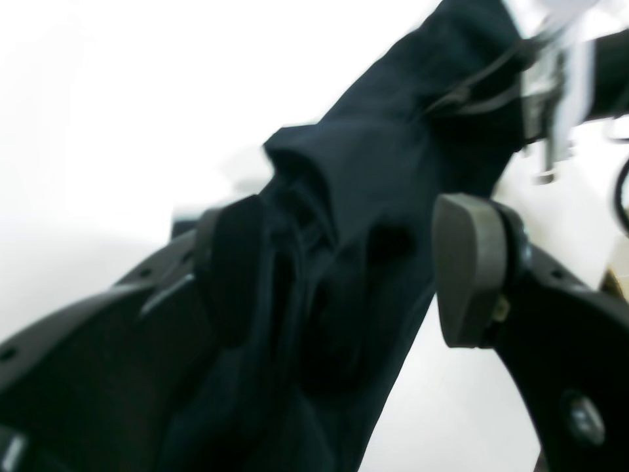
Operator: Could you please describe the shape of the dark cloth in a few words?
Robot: Long, crumpled and irregular
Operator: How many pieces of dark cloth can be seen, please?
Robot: There is one piece of dark cloth.
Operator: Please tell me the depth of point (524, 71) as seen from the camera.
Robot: 9.2 inches
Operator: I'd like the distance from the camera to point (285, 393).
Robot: 8.7 inches
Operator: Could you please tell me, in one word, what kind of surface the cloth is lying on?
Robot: Table
